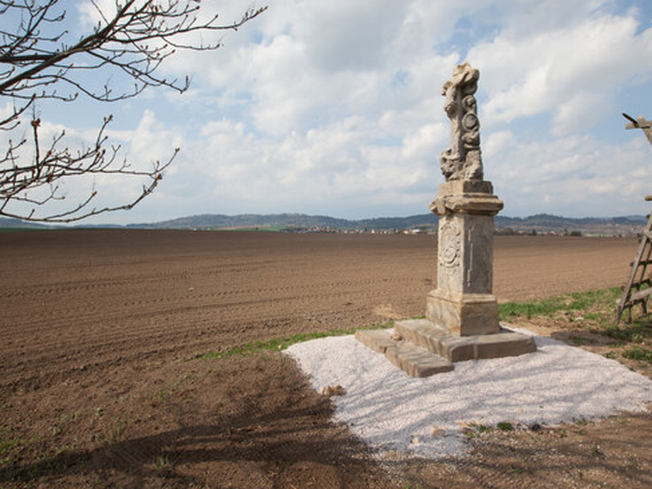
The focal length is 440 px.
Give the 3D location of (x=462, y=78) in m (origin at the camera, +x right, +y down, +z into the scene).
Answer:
(2.09, -2.53, 6.54)

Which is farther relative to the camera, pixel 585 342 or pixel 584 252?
pixel 584 252

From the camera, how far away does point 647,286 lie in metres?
9.46

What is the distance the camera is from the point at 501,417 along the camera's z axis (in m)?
4.55

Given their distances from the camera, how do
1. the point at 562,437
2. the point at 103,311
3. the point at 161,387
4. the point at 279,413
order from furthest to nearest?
the point at 103,311, the point at 161,387, the point at 279,413, the point at 562,437

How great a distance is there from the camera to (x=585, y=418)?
456 cm

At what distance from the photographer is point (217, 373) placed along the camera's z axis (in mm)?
6209

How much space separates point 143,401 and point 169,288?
33.5 ft

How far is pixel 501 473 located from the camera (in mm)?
3617

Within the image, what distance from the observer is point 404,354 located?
599cm

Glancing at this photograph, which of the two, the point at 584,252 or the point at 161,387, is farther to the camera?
the point at 584,252

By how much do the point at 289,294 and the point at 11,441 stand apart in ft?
32.1

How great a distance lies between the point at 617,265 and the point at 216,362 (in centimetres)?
2399

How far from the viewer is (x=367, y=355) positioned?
645cm

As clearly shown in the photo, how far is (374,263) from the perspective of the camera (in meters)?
23.6

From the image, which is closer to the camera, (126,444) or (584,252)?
(126,444)

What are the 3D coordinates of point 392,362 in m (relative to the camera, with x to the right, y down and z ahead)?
(0.94, 1.65, 6.09)

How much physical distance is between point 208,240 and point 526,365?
3232 cm

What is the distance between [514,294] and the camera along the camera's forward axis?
14.3 meters

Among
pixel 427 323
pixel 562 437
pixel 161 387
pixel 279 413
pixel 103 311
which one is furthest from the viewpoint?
pixel 103 311

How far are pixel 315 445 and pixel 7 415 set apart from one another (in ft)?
13.1

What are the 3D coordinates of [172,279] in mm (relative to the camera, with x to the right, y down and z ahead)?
(-5847, 1332, 17096)

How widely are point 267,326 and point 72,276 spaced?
10501 millimetres
